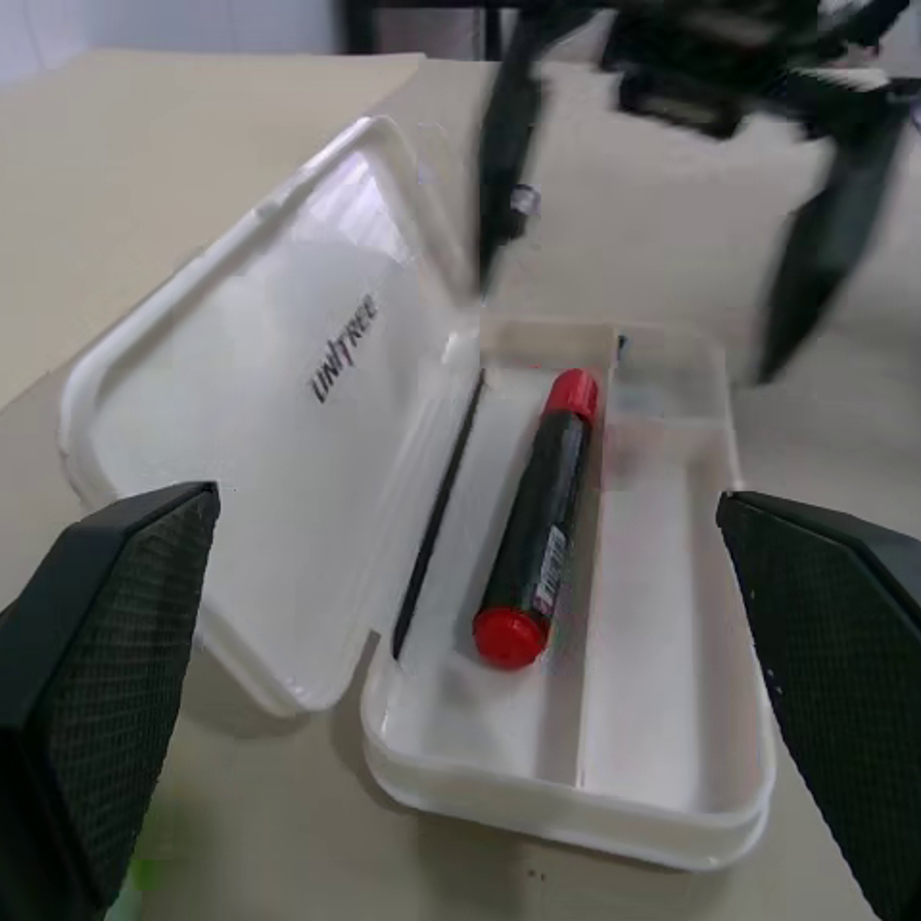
Operator: What gripper opening do I need for the red marker?
Robot: Approximately 16 millimetres.
Operator: How far away from the viewer does the red marker sit?
Robot: Estimated at 183 millimetres.
